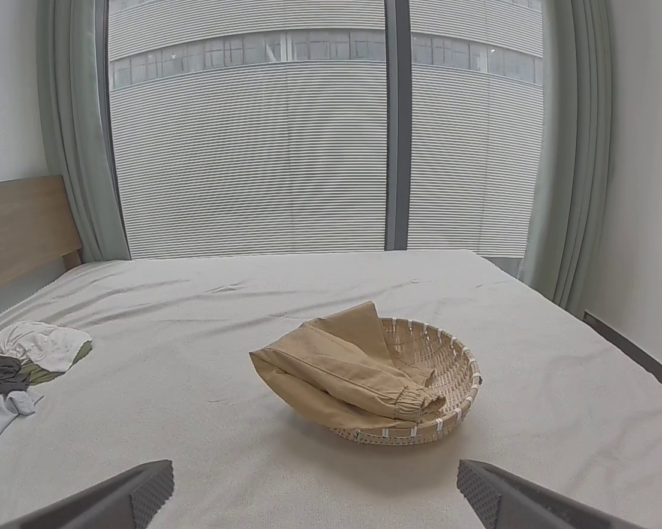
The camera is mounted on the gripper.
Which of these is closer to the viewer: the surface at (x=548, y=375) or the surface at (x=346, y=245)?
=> The surface at (x=548, y=375) is in front.
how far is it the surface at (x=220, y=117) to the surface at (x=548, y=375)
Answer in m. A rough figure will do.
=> That's roughly 1.6m.
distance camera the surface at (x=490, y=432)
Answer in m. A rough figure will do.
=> Close to 0.4m.
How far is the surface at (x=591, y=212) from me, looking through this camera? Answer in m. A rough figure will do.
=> 1.3m.
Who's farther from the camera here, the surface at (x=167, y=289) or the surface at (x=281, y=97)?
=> the surface at (x=281, y=97)
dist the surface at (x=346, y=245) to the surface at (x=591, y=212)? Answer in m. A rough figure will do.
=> approx 1.3m
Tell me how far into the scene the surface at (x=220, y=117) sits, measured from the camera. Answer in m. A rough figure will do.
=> 1.4m, roughly.
